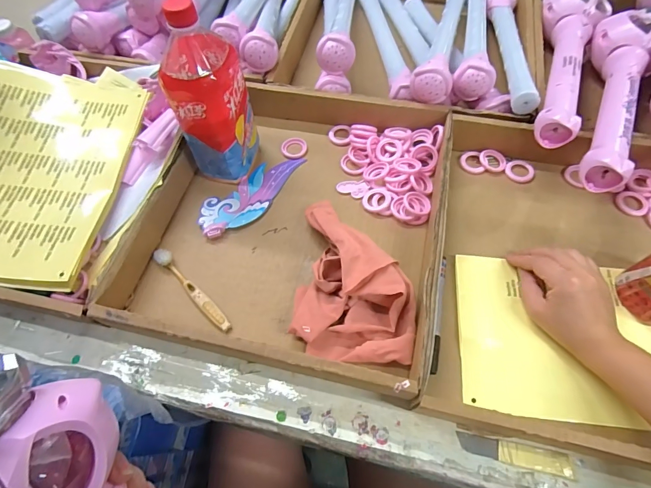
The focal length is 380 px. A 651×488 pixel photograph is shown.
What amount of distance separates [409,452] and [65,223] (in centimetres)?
45.4

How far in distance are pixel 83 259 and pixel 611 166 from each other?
23.12 inches

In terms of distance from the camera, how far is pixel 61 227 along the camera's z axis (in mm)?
444

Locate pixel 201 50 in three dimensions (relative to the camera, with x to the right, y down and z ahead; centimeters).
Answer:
(-12.7, -19.8, 39.0)

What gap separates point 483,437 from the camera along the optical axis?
374 millimetres

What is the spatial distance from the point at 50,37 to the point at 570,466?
86.3 centimetres

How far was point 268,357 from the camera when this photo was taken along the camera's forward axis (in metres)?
0.365

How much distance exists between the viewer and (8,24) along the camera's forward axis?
1.978 ft

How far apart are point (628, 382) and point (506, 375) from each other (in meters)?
0.101

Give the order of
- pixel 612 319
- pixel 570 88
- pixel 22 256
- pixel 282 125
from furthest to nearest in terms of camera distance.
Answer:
pixel 282 125, pixel 570 88, pixel 22 256, pixel 612 319

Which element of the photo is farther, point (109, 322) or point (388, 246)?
point (388, 246)

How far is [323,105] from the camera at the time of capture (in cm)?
55.5

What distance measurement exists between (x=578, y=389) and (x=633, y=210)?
0.838 ft

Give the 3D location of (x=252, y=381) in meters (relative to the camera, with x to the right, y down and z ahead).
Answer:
(-0.078, 0.147, 0.408)

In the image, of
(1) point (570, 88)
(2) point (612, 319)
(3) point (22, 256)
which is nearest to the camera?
(2) point (612, 319)

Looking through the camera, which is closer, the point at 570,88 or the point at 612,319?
the point at 612,319

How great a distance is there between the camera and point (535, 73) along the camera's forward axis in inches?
21.19

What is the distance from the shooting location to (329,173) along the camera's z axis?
532 millimetres

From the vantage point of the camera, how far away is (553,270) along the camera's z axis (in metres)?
0.393

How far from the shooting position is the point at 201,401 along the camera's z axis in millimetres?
398

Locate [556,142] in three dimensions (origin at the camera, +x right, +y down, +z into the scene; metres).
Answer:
(0.287, -0.126, 0.473)

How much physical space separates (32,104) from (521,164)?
0.681 m

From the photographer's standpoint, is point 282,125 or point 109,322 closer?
point 109,322
